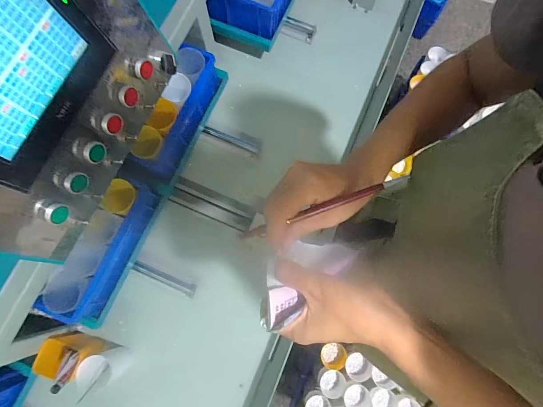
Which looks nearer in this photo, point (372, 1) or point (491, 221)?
point (491, 221)

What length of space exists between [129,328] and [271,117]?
582 millimetres

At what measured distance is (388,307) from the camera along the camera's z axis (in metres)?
0.265

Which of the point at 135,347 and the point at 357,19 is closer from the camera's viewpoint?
the point at 135,347

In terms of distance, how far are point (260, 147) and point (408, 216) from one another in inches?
19.59

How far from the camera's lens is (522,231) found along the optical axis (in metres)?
0.202

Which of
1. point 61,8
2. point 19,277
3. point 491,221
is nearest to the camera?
point 491,221

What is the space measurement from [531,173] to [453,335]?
0.153m

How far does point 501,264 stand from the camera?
0.208m

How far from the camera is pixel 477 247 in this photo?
0.223 meters

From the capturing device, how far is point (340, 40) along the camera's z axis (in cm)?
82.3

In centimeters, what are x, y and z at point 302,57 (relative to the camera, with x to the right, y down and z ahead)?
(8.3, -38.7, 81.5)

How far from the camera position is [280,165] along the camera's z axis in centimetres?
73.7

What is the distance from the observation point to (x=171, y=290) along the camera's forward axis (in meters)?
0.676

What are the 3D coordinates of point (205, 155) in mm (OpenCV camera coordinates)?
(-159, -114, 734)

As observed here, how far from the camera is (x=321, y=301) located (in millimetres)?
266

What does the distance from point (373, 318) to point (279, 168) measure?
517 millimetres

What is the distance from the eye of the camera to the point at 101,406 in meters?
0.621

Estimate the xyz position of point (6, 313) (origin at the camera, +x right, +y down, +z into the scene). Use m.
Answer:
(-0.412, 0.171, 0.479)

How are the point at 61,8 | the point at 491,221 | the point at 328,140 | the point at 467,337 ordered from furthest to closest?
1. the point at 328,140
2. the point at 61,8
3. the point at 467,337
4. the point at 491,221

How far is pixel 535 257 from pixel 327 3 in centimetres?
86.3

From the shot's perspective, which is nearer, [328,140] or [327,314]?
[327,314]

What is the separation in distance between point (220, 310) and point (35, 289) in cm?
34.4
